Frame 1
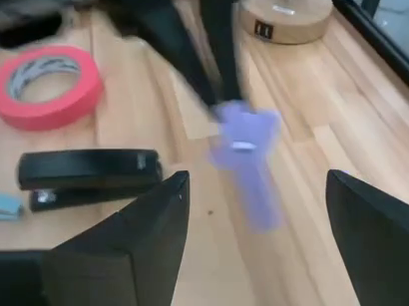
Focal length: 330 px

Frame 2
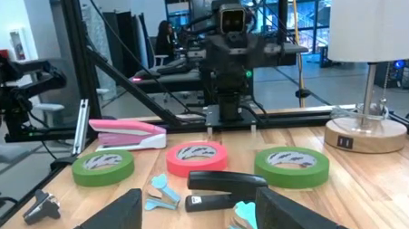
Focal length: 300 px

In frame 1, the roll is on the left.
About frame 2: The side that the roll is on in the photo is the right.
